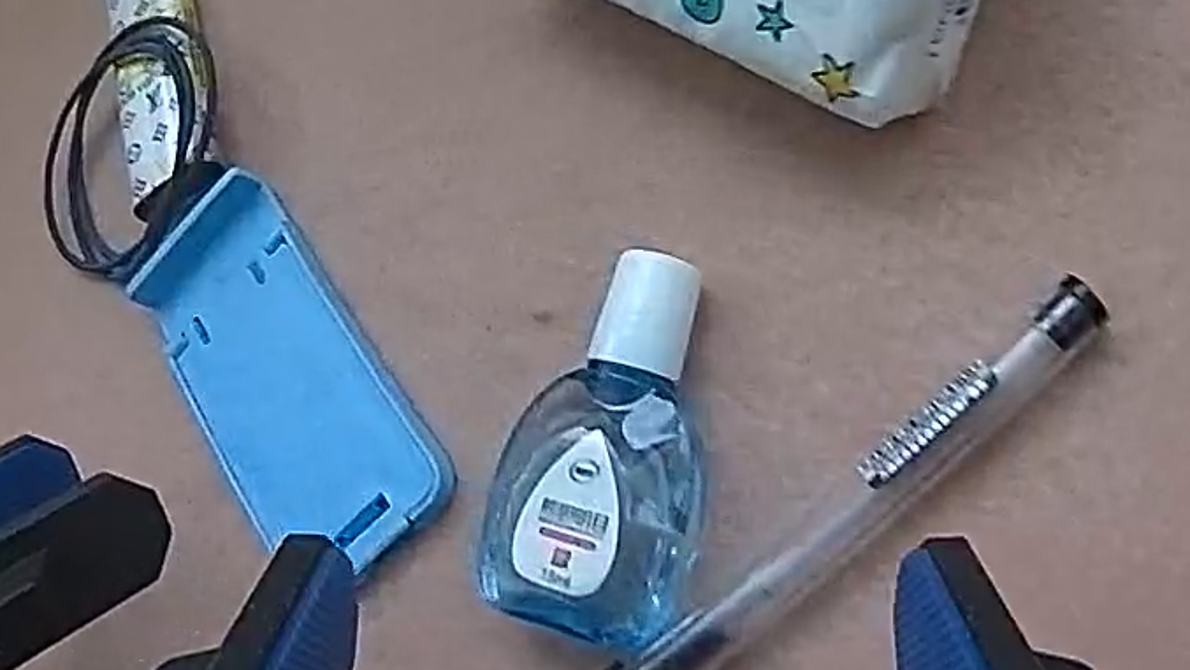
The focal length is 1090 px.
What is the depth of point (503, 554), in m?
0.15
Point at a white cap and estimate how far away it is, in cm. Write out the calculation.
Location: (649, 298)
Edges: (633, 368), (662, 252)
Size in pixels = √((662 - 633)² + (368 - 252)²) = 120 px
Physical size ≈ 1.7 cm
Depth = focal length · physical size / size in pixels = 1090 · 1.7 / 120 = 15.4 cm
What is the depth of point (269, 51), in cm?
21.4
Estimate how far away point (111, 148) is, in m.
0.23
